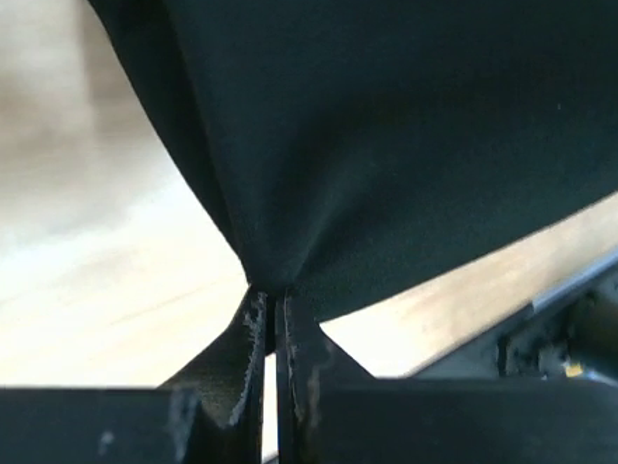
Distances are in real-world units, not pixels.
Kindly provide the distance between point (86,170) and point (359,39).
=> 115mm
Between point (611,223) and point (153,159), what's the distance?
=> 417mm
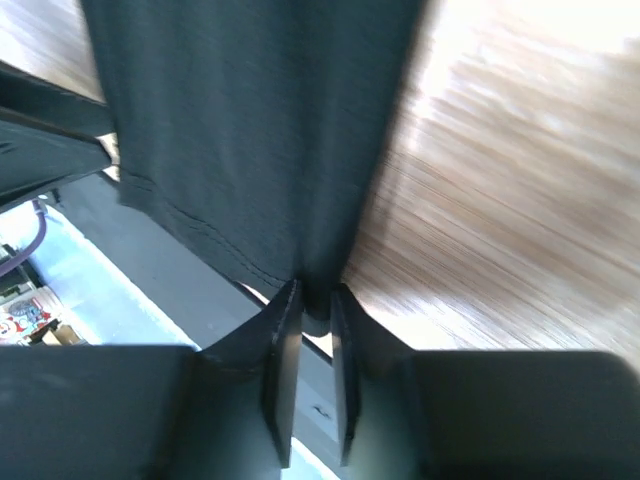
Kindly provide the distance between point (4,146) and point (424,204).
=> 177mm
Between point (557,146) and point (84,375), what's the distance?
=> 92mm
